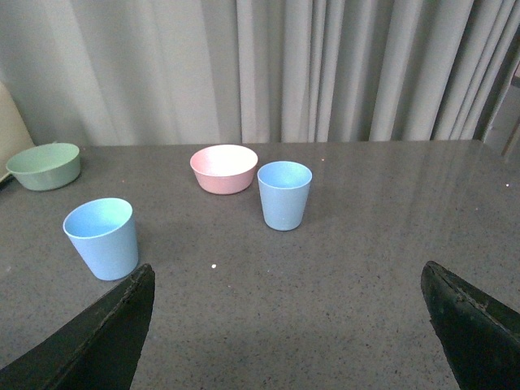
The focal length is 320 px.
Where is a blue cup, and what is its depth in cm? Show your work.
Location: (284, 180)
Opposite edges: (284, 161), (284, 230)
Size in pixels = 230 - 161 = 69 px
Actual size ≈ 10.4 cm
Distance from the camera = focal length · actual size / size in pixels = 320 · 10.4 / 69 = 48.2 cm
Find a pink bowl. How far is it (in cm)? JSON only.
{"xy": [223, 168], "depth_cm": 62.5}
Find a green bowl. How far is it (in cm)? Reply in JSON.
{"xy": [62, 168], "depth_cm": 57.2}
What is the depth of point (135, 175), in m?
0.613
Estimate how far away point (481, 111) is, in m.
0.706
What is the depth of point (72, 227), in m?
0.374
